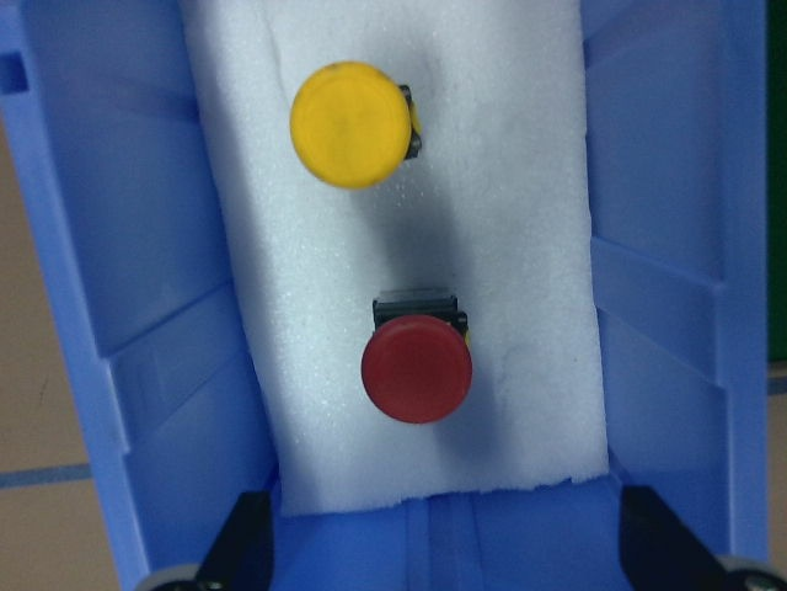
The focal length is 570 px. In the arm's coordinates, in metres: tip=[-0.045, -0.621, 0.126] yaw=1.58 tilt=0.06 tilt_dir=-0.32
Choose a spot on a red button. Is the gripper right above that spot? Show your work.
Red button: at (416, 366)
Spot straight below the gripper: (428, 376)
Gap right in the picture ≈ -0.006 m
Gap up in the picture ≈ 0.028 m
Picture right, in the arm's axes = (cos(yaw), sin(yaw)) = (cos(1.58), sin(1.58)) = (-0.009, 1.000)
Picture up, in the arm's axes = (-sin(yaw), cos(yaw)) = (-1.000, -0.009)
Move = gap right × picture right + gap up × picture up = -0.006 × (-0.009, 1.000) + 0.028 × (-1.000, -0.009) = (-0.028, -0.006) m
Goal = tip + move = (-0.045, -0.621) + (-0.028, -0.006) = (-0.073, -0.627) m
Length of the move = √((-0.028)² + (-0.006)²) = 0.029 m
Lined up (within 0.02 m)? 0.029 ≥ 0.02, so no
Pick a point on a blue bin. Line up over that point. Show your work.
Blue bin: at (102, 113)
Spot straight below the gripper: (428, 376)
Gap right in the picture ≈ -0.104 m
Gap up in the picture ≈ 0.113 m
Picture right, in the arm's axes = (cos(yaw), sin(yaw)) = (cos(1.58), sin(1.58)) = (-0.009, 1.000)
Picture up, in the arm's axes = (-sin(yaw), cos(yaw)) = (-1.000, -0.009)
Move = gap right × picture right + gap up × picture up = -0.104 × (-0.009, 1.000) + 0.113 × (-1.000, -0.009) = (-0.112, -0.105) m
Goal = tip + move = (-0.045, -0.621) + (-0.112, -0.105) = (-0.157, -0.726) m
Length of the move = √((-0.112)² + (-0.105)²) = 0.154 m
Lined up to begin with (within 0.02 m)? 0.154 ≥ 0.02, so no
